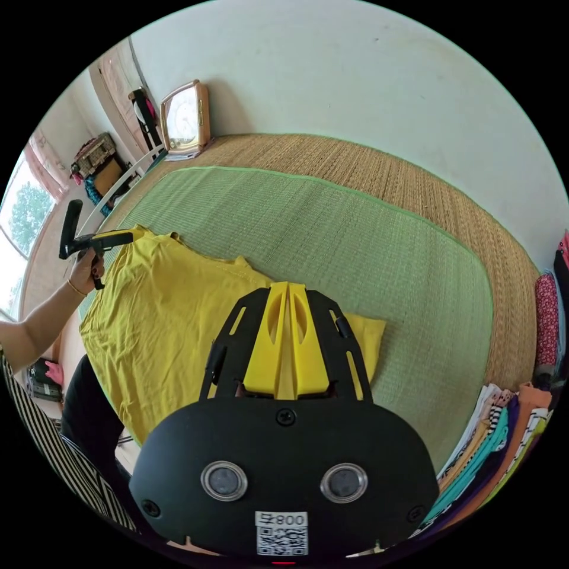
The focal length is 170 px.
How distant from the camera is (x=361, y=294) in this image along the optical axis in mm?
239

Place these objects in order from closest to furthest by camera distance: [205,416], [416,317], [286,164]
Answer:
[205,416], [416,317], [286,164]

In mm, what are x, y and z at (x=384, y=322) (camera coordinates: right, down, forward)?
(137, 48, 211)

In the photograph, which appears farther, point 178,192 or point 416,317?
point 178,192

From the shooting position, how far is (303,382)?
61 millimetres

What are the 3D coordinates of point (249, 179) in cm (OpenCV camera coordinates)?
(-10.0, -28.1, 37.4)

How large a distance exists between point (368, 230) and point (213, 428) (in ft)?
1.086

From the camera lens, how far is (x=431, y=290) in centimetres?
22.2

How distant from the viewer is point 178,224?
357 millimetres

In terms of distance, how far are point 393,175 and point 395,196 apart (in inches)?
3.83

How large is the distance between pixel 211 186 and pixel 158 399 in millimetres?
519

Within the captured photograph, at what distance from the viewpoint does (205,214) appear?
350 millimetres

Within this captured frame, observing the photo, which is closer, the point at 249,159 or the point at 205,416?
the point at 205,416

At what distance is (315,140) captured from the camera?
0.421 meters

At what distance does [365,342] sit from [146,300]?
414mm

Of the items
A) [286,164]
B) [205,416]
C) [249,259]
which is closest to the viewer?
[205,416]

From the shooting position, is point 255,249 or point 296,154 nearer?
point 255,249

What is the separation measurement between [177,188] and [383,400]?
754 mm

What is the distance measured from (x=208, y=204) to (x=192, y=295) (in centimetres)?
24.4

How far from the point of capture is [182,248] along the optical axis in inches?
12.30

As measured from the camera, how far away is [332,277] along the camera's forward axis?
0.837 ft

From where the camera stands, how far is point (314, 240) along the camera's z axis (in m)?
0.283

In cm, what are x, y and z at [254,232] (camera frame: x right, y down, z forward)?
(-6.4, -10.7, 30.7)
